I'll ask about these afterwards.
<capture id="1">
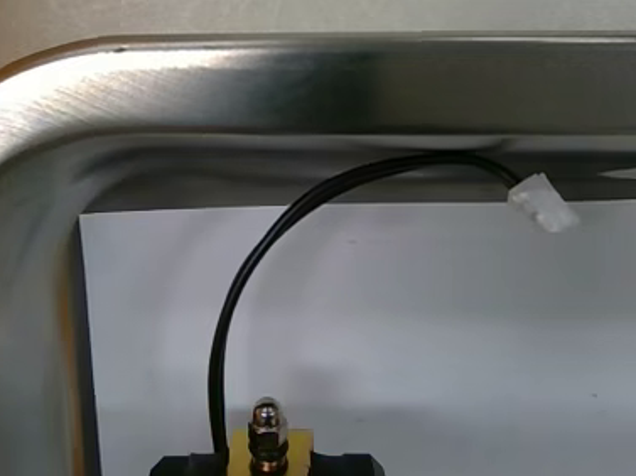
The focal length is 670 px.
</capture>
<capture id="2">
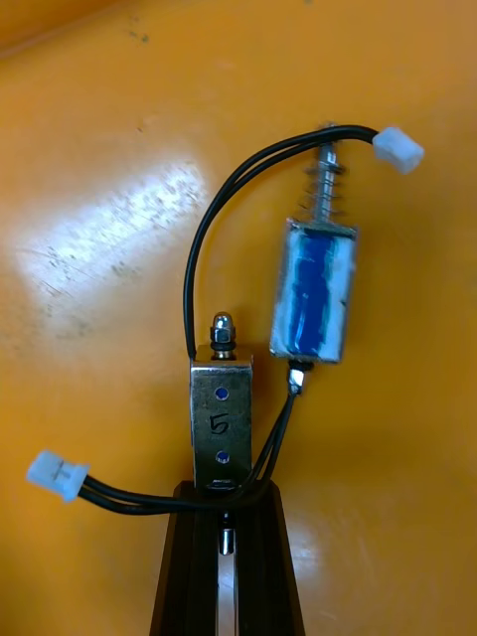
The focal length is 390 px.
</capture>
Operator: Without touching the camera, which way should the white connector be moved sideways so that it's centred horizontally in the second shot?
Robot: right
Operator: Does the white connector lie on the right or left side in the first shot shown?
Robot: right
